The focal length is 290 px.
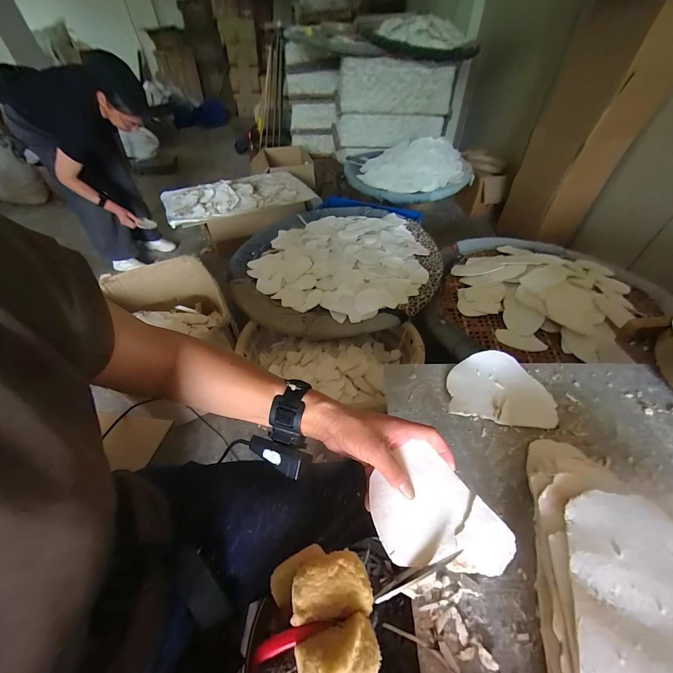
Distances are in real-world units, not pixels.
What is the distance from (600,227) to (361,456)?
1.879 metres

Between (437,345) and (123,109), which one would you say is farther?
(123,109)

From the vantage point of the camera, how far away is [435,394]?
462 mm

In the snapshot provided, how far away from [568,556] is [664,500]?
138 millimetres

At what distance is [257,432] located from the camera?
3.364ft

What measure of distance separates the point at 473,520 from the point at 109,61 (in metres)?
2.059

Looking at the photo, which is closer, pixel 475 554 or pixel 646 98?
pixel 475 554

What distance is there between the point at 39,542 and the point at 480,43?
8.138ft

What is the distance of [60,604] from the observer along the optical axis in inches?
6.50

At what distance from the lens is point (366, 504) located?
0.291 m

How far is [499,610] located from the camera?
0.292m

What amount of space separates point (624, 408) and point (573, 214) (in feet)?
4.992

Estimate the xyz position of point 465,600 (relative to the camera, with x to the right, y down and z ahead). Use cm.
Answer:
(13.4, 27.5, 29.8)

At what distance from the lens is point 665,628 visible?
0.723 ft

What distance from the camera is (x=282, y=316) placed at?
3.203 ft

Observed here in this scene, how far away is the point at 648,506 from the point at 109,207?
81.98 inches

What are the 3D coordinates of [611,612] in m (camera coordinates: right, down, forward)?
(0.221, 0.222, 0.230)

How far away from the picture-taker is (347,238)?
4.230 ft

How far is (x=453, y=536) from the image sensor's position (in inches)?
10.95

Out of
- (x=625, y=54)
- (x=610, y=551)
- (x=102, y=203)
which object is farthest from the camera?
(x=102, y=203)

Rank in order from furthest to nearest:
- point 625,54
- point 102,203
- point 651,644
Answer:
point 102,203 > point 625,54 > point 651,644

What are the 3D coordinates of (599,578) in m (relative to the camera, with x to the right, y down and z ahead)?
(0.226, 0.209, 0.247)

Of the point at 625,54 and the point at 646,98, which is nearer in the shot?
the point at 625,54
